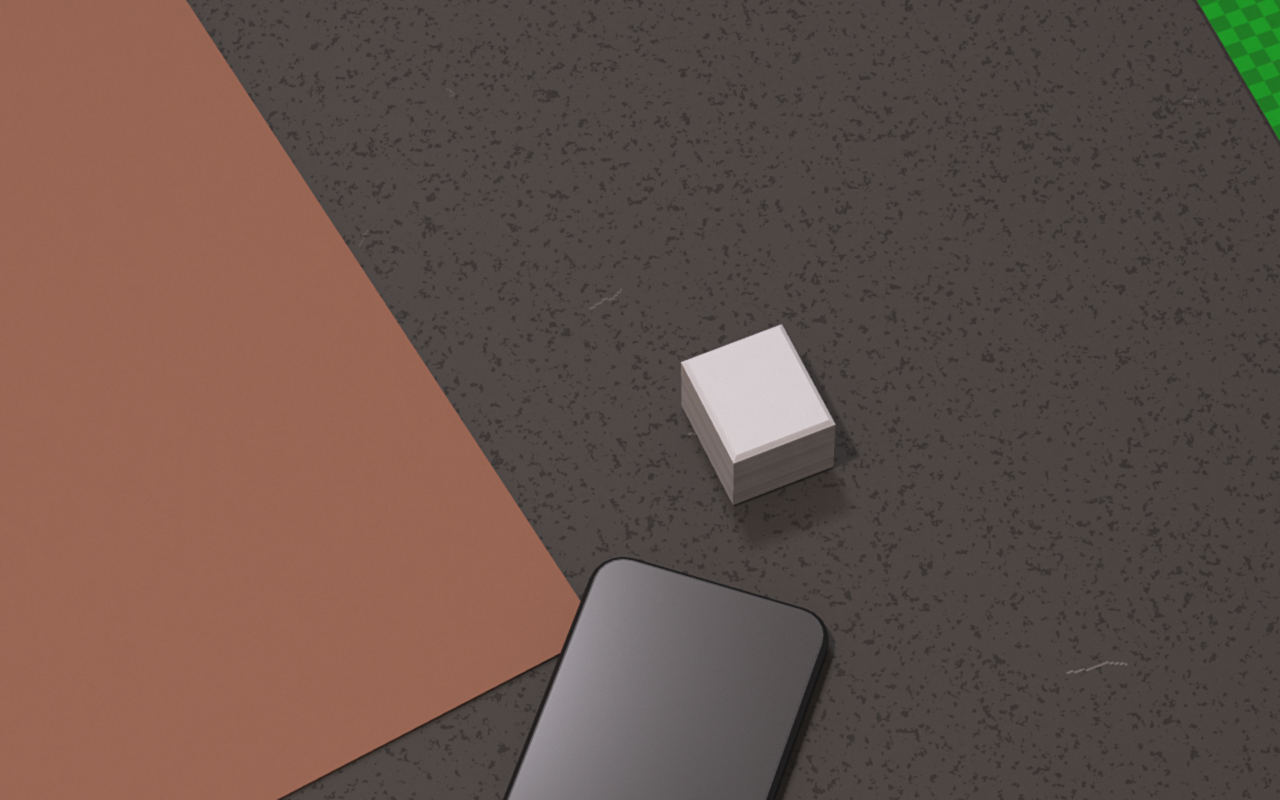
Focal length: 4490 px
1. How far is pixel [1041, 73] from me, looking through this camera? [m] Number only.
1.36
2. How far back from the lens is the block located at [757, 414]? [m] Number only.
1.26
3. what is distance of pixel [561, 468] to the camera
[m] Number only.
1.29
4. Give the 3D distance separating pixel [802, 623] and the block located at [757, 414]. [m] Number only.
0.06
5. what depth is pixel [169, 377] at
[m] Number only.
1.30
6. Report the depth value at pixel [379, 212]. [m] Number only.
1.33
